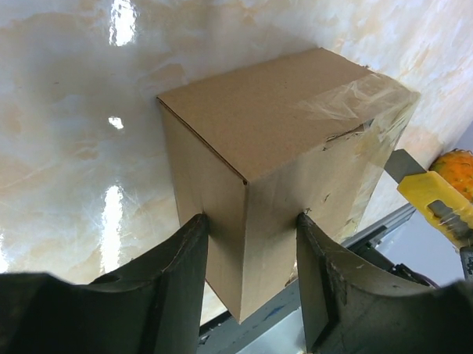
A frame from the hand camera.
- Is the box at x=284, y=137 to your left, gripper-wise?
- No
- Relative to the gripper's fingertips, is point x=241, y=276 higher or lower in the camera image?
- Lower
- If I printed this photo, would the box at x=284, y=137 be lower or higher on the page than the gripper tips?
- Higher
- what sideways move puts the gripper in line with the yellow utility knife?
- Right: 3.9 inches
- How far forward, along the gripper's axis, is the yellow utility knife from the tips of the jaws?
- 0.3 inches
